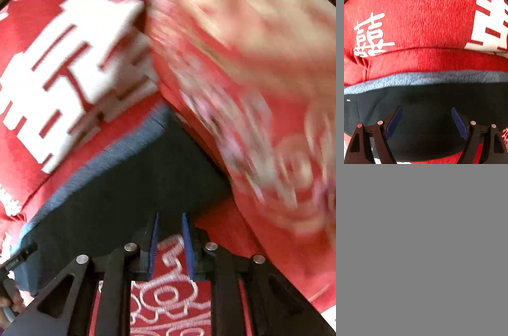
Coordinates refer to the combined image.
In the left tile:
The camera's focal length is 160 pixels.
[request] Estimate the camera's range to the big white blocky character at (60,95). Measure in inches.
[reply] It's 8.6 inches away.
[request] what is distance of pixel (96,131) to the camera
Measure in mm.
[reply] Somewhere near 293 millimetres.
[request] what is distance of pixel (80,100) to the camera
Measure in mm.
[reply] Pixel (80,100) sits about 235 millimetres away.
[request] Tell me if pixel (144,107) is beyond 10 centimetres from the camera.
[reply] yes
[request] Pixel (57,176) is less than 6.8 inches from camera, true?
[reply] no
